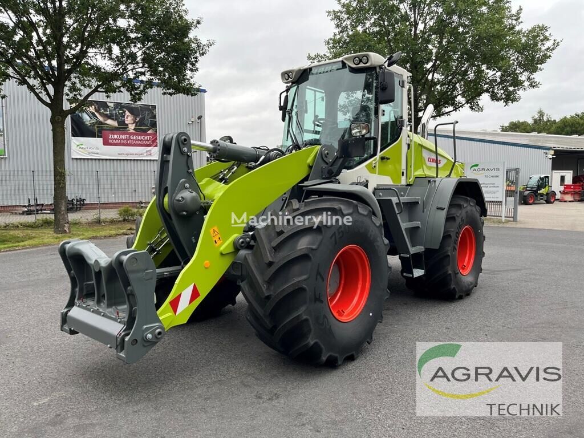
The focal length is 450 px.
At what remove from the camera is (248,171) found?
443 cm

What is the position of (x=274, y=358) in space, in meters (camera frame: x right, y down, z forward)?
(-0.15, 1.19, 3.84)

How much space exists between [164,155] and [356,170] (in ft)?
6.64

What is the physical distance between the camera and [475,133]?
135 ft

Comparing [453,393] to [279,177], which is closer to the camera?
[453,393]

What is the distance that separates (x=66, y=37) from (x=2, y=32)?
140 cm

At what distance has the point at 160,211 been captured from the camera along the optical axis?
11.7ft

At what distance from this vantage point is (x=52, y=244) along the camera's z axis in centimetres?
1082

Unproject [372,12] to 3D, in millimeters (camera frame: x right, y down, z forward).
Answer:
(3000, -7664, 16766)

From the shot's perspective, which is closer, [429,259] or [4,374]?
[4,374]

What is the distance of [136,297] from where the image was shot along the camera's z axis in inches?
116

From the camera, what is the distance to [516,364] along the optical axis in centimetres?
371

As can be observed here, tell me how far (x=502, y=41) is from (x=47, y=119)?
65.7 feet

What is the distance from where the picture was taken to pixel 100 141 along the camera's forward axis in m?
22.5

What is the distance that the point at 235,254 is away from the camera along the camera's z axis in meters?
3.49

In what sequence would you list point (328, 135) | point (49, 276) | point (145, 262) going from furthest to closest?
point (49, 276) → point (328, 135) → point (145, 262)

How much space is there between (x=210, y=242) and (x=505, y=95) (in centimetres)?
1743

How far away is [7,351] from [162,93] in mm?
10726

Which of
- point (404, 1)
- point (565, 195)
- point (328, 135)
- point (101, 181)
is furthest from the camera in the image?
point (565, 195)

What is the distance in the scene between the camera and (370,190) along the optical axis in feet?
16.0

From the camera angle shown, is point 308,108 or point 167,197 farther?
point 308,108

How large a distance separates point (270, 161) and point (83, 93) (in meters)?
19.9

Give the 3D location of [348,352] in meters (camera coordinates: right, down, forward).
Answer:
(0.45, 1.07, 3.64)
